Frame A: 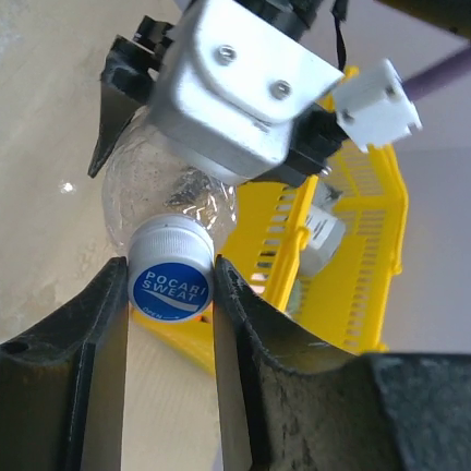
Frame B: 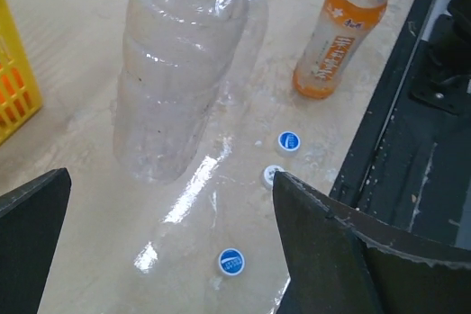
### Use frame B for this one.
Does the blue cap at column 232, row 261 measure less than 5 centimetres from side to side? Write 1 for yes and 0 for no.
1

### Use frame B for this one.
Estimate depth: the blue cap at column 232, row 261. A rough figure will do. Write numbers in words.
Thirty-nine centimetres

